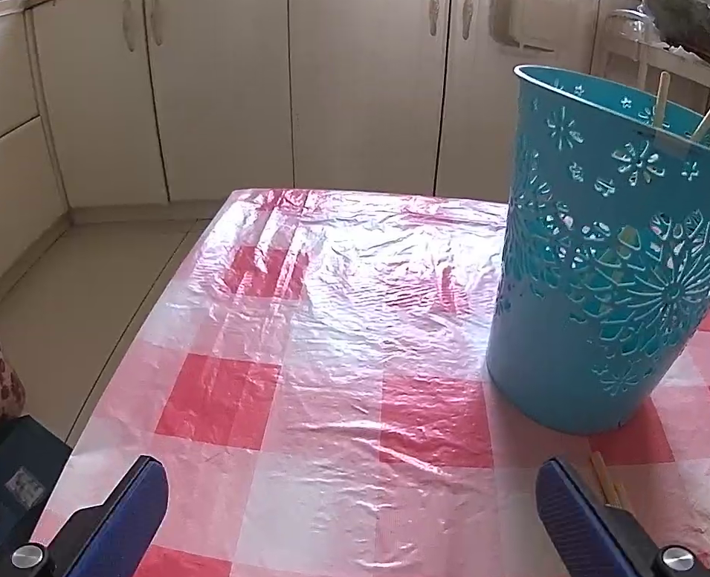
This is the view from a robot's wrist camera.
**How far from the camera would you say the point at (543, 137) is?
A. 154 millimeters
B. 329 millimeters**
A.

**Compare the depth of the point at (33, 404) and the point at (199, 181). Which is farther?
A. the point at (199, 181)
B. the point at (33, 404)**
A.

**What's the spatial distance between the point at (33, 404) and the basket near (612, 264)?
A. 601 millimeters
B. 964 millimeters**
B.

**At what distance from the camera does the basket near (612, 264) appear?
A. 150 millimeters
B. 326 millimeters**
A.

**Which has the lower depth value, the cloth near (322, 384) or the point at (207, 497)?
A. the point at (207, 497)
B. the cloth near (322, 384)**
A.

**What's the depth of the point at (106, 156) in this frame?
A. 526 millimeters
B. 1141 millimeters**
B.

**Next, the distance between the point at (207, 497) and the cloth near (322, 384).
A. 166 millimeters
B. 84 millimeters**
B.

